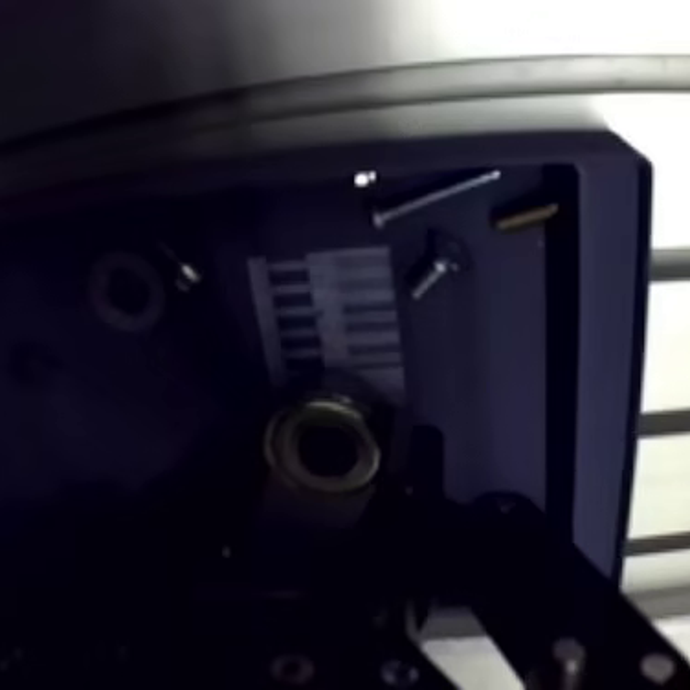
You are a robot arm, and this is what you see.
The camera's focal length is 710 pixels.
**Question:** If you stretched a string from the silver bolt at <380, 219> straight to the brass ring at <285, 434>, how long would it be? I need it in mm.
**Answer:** 62 mm

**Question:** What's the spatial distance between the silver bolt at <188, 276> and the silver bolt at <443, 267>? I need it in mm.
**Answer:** 61 mm

